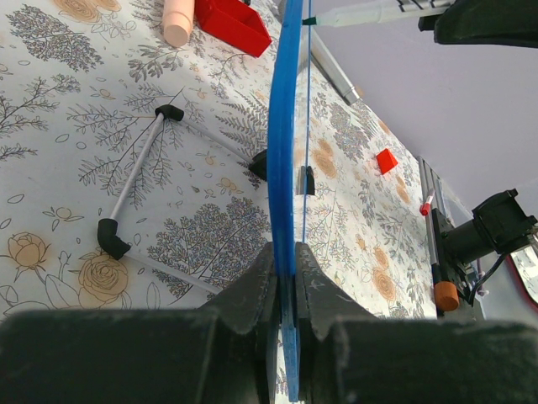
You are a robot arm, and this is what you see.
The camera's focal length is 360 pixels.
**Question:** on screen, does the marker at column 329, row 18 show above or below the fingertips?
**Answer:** above

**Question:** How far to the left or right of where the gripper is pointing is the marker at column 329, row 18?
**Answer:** 2.0 centimeters to the right

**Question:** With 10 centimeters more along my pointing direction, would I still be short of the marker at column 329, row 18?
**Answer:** no

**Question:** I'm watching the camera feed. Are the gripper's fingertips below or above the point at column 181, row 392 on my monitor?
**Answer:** above

